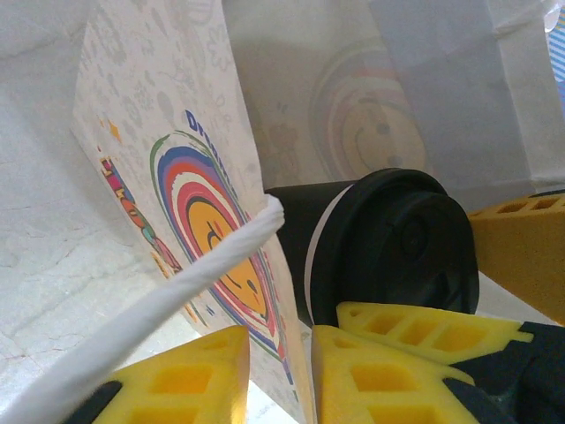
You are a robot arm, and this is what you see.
Question: Find the distance between the spot at pixel column 233, row 165 and the camera.
[A] 99 millimetres
[B] 140 millimetres
[C] 280 millimetres
[D] 198 millimetres
Answer: A

Question: I need to know which of the spot at pixel column 83, row 207 and the spot at pixel column 164, row 377 is farther from the camera.
[A] the spot at pixel column 83, row 207
[B] the spot at pixel column 164, row 377
Answer: A

Question: How far off is the spot at pixel column 83, row 207 from the spot at pixel column 20, row 97?
[A] 166 millimetres
[B] 91 millimetres
Answer: B

Question: Which is nearest the camera out of the spot at pixel column 20, row 97 and the spot at pixel column 440, row 368?
[A] the spot at pixel column 440, row 368
[B] the spot at pixel column 20, row 97
Answer: A

Question: Along the viewing direction, how far away is the spot at pixel column 291, row 98?
[A] 382 millimetres
[B] 535 millimetres
[C] 751 millimetres
Answer: A

Question: Not the pixel distance, the real one: how far is the spot at pixel column 164, row 377 from the spot at pixel column 82, row 253?
[A] 248 millimetres
[B] 114 millimetres
[C] 537 millimetres
Answer: A

